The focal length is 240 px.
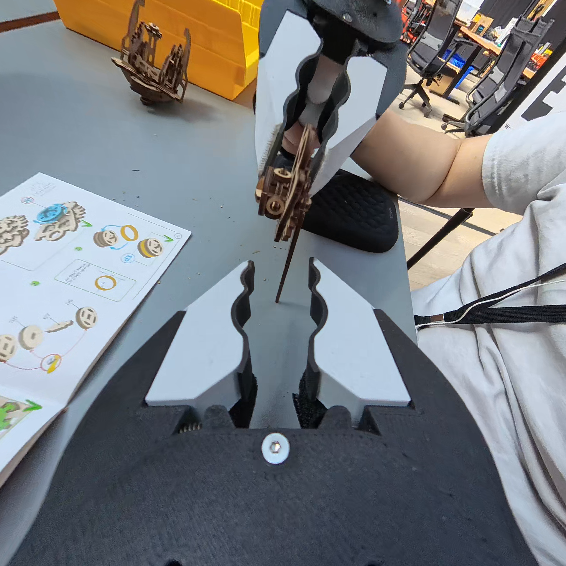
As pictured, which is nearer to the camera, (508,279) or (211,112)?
(508,279)

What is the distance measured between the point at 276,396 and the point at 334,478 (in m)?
0.136

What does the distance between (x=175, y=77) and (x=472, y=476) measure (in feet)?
1.431

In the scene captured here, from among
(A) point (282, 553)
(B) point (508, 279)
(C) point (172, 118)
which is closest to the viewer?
(A) point (282, 553)

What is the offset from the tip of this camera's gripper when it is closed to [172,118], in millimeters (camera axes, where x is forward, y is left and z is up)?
(163, 146, 204)

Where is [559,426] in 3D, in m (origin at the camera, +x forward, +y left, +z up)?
(0.187, -0.217, -0.113)

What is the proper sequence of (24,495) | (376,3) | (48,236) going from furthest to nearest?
1. (48,236)
2. (376,3)
3. (24,495)

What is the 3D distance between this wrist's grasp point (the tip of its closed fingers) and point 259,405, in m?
0.103

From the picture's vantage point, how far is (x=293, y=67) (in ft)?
0.420

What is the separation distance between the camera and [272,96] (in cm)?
12.1

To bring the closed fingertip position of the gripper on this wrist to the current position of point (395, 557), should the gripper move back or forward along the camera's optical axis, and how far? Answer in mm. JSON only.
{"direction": "back", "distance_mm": 115}

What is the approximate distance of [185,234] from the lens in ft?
0.734

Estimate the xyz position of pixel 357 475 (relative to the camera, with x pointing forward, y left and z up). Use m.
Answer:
(0.046, -0.014, -0.037)

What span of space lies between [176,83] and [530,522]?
59.6 centimetres

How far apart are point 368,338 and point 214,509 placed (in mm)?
61

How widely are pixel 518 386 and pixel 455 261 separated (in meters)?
1.722

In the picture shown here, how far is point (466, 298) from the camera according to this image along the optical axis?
28.9cm

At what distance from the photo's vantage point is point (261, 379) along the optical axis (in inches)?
6.95

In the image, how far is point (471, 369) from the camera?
0.791ft

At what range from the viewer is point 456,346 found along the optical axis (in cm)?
25.9

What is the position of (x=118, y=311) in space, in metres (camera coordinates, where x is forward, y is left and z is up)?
(0.170, 0.118, -0.021)

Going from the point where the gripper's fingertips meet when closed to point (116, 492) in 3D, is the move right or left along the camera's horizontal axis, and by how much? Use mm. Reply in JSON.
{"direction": "left", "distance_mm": 31}

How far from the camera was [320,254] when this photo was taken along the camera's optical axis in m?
0.262

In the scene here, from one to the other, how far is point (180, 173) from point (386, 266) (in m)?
0.261

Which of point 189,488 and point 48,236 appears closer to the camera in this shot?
point 189,488

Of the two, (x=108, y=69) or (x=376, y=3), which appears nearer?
(x=376, y=3)

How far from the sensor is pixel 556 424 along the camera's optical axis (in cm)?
18.9
